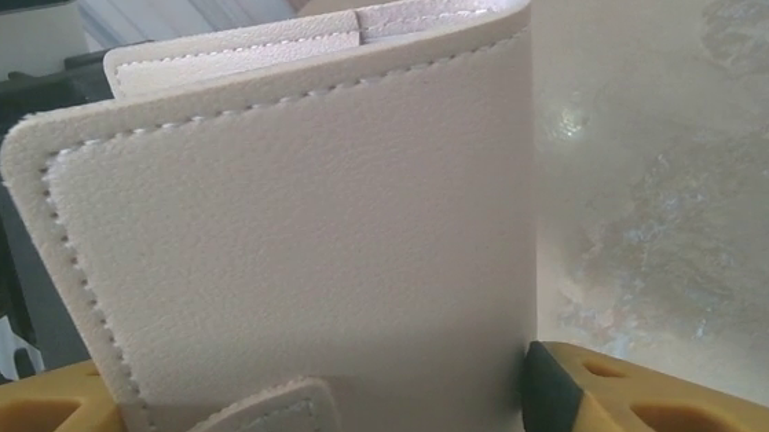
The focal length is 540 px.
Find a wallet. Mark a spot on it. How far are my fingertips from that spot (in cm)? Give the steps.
Where the fingertips would meet: at (355, 368), depth: about 9.4 cm
Wallet: at (282, 234), depth: about 6.6 cm
Ahead = object depth - fingertip depth = 6.6 - 9.4 = -2.8 cm
Right of the fingertips: about -0.9 cm
Down from the fingertips: about -2.6 cm
Distance = sqrt(ahead^2 + right^2 + down^2) = sqrt((-2.8)^2 + (-0.9)^2 + (-2.6)^2) = 3.9 cm
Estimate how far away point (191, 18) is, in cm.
69.3
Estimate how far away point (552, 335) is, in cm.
32.0
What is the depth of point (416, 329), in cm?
7.6
